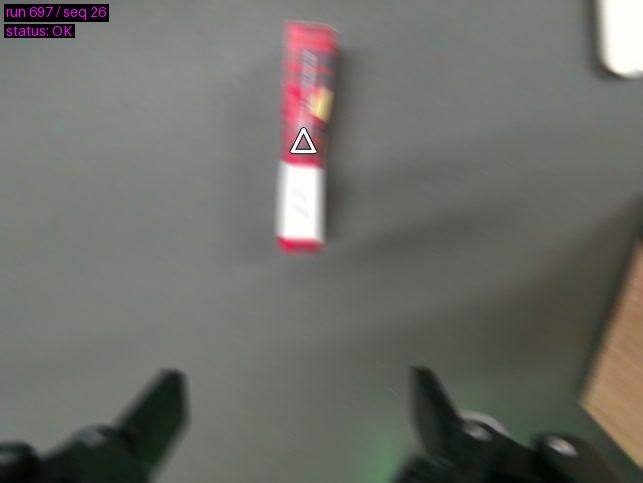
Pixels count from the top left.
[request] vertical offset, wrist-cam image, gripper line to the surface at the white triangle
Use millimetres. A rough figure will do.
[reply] up by 116mm
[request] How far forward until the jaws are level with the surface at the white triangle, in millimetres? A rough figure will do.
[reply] 221mm
